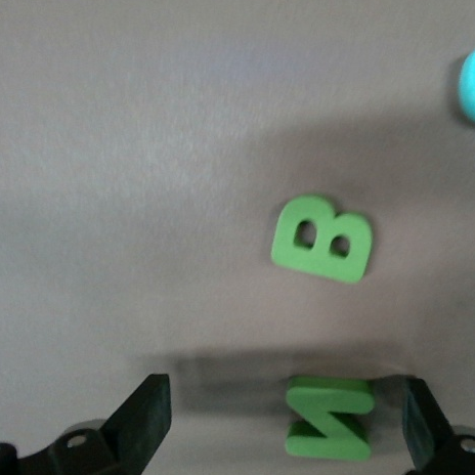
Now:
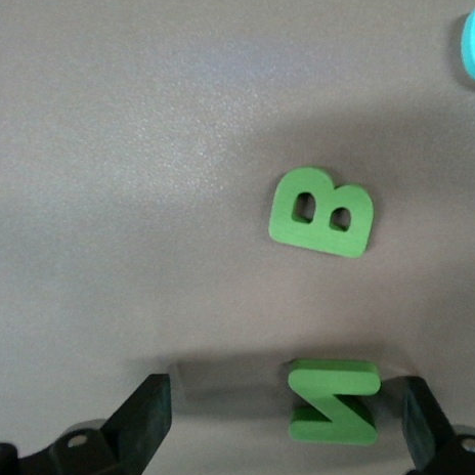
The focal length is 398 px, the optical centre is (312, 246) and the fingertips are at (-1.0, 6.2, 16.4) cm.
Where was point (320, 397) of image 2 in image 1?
[316, 414]
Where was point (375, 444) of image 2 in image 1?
[368, 459]
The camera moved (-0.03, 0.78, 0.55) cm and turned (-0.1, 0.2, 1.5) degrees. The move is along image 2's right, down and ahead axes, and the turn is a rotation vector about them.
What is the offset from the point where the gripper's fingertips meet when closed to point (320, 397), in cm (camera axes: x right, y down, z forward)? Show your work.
In image 1: (316, 414)
Lens distortion: small
Corrected for the turn = (316, 414) rotated by (0.1, -0.2, -1.5) degrees = (319, 413)
Disparity in y = 413 − 397 = 16 px
Pixels from centre = 413 − 246 = 167 px
Depth = (focal length × move down − pixels from centre × move ahead) ÷ disparity = (398 × 0.78 − 167 × 0.55) ÷ 16 = (310.44 − 91.85) ÷ 16 = 218.59 ÷ 16 = 13.7 cm
Right of the camera = (x − centre x) × depth ÷ focal length = (320 − 312) × 13.7 ÷ 398 = 0.3 cm
Down from the camera = (y − centre y) × depth ÷ focal length = (397 − 246) × 13.7 ÷ 398 = 5.2 cm
From the fingertips = (right, down, depth) − fingertips = (0.3, 5.2, 13.7) − (-1.0, 6.2, 16.4) = (1.3, -1.0, -2.7) cm
Would closing now pinch that exact spot? maybe
